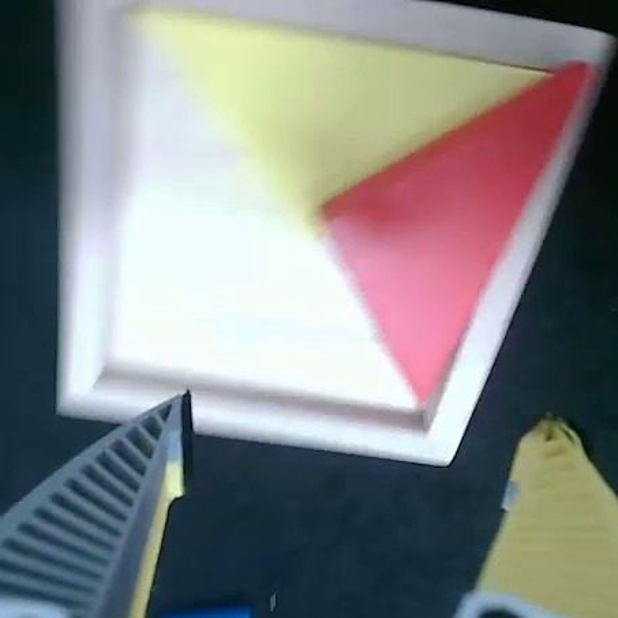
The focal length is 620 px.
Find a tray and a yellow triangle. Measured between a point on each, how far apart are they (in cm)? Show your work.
Tray: at (81, 273), depth ≈ 17.2 cm
Yellow triangle: at (347, 109), depth ≈ 15.0 cm
Gap across the image ≈ 7.9 cm
Depth gap = 17.2 - 15.0 = 2.2 cm
Total distance = √(gap across the image² + depth gap²) = √(7.9² + 2.2²) = 8.2 cm
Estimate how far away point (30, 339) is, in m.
0.188
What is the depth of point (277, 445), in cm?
20.3
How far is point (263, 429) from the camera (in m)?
0.194
